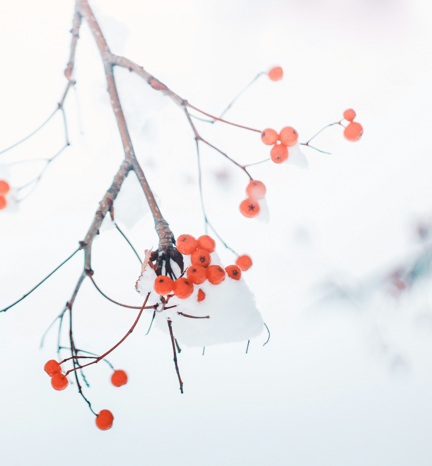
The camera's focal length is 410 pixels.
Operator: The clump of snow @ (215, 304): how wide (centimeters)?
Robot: It's about 6.0 centimeters across.
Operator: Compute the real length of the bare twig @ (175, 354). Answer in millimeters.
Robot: Around 31 millimeters long.
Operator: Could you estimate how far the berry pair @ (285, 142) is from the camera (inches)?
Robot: About 7.7 inches from the camera.
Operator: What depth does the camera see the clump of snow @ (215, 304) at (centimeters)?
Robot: Roughly 18.5 centimeters.
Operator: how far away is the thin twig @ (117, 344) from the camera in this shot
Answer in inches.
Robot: Somewhere near 5.7 inches.
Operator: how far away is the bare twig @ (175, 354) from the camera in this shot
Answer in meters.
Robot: The bare twig @ (175, 354) sits about 0.161 meters away.
